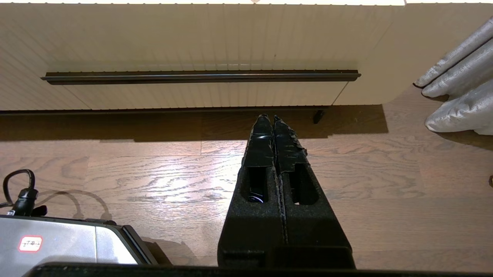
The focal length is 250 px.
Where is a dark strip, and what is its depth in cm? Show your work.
Position in the image: (200, 76)
Endpoints: (41, 78), (361, 75)
Size in the image = √((361 − 41)² + (78 − 75)²) = 320 px
Real size ≈ 59.2 cm
Distance = focal length × real size ÷ size in the image = 250 × 59.2 ÷ 320 = 46.2 cm
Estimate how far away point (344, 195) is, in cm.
67.2
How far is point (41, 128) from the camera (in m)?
0.718
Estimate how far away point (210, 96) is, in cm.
57.2
